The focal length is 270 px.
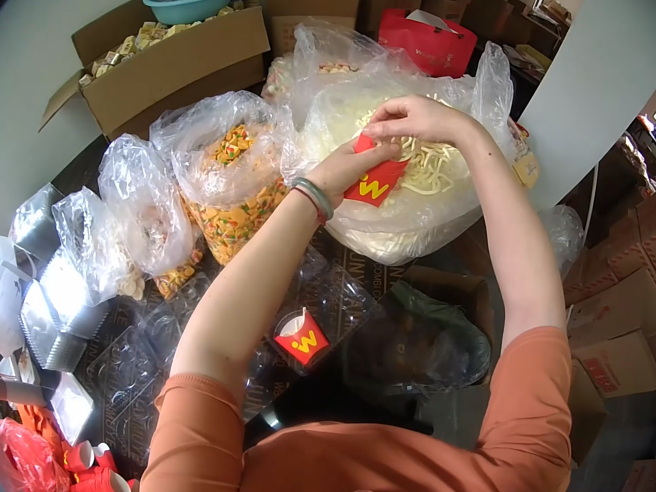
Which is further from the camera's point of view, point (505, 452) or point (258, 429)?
point (258, 429)

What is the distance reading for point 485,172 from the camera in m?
0.25

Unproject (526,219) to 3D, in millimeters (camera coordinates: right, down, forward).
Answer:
(201, -29, 223)

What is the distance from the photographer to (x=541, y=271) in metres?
0.22

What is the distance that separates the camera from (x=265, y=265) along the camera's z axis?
0.28m

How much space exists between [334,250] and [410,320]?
37.6 cm

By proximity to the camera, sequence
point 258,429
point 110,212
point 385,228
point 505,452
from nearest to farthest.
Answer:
point 505,452 < point 385,228 < point 110,212 < point 258,429

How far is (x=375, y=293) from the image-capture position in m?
0.54

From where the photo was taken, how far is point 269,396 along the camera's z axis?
444 millimetres

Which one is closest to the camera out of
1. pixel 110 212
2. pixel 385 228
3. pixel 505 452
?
pixel 505 452

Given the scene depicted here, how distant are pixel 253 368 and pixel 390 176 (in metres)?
0.40

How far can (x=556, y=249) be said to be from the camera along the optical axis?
3.201 feet

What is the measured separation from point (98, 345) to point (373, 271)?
26.94 inches

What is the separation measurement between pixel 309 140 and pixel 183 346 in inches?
13.53

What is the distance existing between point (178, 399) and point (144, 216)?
0.42 metres

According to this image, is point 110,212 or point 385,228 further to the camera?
point 110,212

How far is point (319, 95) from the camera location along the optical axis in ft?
1.37

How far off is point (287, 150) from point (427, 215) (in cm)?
21.7

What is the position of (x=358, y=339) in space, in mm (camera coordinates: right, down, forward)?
(102, 319, 889)

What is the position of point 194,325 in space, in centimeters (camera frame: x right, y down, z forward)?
(-13.4, 7.7, 24.0)

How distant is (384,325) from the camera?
90.9 centimetres

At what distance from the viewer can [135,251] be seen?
48.9cm
